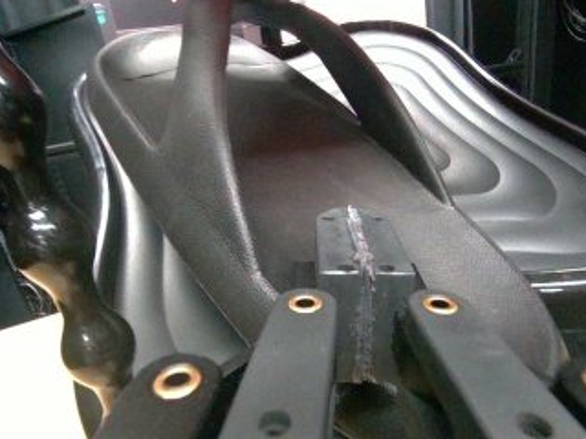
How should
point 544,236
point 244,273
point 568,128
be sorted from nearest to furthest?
point 244,273 < point 544,236 < point 568,128

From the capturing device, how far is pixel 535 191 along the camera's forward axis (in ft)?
0.677

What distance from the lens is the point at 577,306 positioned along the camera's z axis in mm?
145

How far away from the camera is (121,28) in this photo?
133.2cm

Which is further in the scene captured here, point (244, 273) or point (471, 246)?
point (471, 246)

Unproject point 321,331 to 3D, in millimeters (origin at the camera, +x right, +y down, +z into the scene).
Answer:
(5, 18, 65)

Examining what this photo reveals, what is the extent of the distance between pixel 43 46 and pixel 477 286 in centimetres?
180.5

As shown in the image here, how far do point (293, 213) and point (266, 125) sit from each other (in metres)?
0.063

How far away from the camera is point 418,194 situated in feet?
0.528

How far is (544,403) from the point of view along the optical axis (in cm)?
4.9

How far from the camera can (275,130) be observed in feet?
0.617

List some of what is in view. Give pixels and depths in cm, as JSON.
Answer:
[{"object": "sandal", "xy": [288, 165], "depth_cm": 17.2}, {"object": "twisted black post", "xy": [22, 211], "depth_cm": 8.2}]

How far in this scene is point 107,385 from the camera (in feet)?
0.323

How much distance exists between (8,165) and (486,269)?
120 mm

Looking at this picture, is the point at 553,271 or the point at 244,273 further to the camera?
the point at 553,271

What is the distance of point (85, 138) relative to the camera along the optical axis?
223mm

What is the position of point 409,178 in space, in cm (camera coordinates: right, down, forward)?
(5.0, -1.8, 16.9)

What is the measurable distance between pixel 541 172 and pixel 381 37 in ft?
0.570
